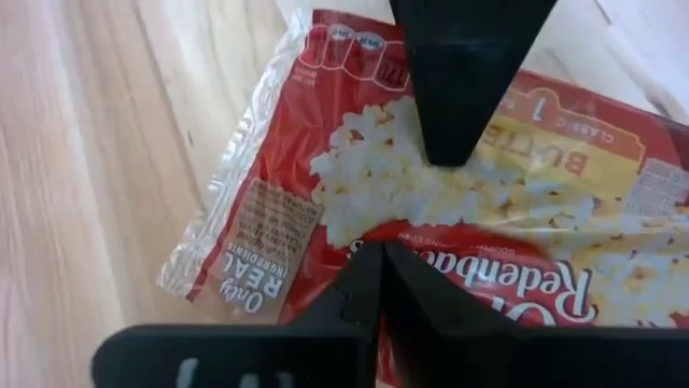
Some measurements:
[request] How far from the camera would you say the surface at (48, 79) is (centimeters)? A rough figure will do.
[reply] 11
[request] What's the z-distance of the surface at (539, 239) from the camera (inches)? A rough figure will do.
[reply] 4
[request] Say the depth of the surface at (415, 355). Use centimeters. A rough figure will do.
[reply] 7
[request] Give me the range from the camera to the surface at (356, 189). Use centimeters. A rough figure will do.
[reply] 11
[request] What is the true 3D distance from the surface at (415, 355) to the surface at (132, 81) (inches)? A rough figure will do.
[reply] 4
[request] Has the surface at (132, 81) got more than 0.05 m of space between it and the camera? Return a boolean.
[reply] true
